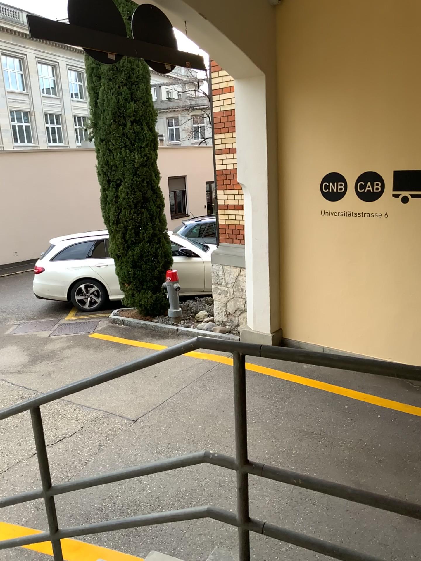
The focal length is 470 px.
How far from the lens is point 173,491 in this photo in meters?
3.47

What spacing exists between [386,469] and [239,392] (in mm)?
2709

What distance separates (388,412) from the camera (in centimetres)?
445

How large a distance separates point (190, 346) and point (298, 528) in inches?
82.4

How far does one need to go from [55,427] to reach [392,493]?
122 inches

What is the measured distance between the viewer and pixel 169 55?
4277 millimetres

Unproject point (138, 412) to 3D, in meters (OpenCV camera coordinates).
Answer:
(-0.73, 1.40, 4.74)

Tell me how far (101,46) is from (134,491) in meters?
3.50

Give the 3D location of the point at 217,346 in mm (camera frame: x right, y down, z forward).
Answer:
(26, 245, 1584)

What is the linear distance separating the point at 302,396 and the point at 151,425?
1592 millimetres

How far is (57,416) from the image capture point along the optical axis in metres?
4.82

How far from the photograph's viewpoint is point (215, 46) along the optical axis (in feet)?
15.3

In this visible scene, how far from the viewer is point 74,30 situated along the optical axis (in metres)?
3.50

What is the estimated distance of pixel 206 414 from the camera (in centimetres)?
454

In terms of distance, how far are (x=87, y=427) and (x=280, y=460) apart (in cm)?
190

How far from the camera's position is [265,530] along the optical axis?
64.1 inches

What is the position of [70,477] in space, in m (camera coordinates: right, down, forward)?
(-1.15, 1.68, 3.84)

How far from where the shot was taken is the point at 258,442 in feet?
13.4
